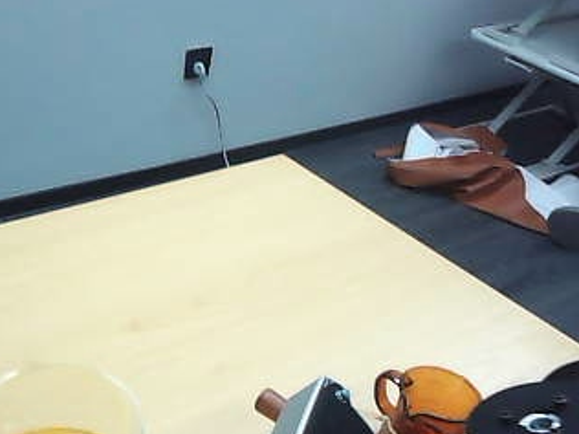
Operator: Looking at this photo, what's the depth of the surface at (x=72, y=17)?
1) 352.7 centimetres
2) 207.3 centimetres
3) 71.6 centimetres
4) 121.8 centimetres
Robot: 2
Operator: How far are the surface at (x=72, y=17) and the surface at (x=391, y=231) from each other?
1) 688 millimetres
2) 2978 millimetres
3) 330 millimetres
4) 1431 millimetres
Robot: 4
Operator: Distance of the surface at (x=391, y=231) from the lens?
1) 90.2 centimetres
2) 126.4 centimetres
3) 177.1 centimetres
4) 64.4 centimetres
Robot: 1
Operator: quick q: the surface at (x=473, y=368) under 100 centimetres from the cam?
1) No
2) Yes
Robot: 2
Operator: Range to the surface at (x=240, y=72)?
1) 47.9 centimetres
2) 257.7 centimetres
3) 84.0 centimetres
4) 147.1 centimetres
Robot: 2
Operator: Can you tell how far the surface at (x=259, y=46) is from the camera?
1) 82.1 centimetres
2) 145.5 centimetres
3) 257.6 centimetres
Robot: 3
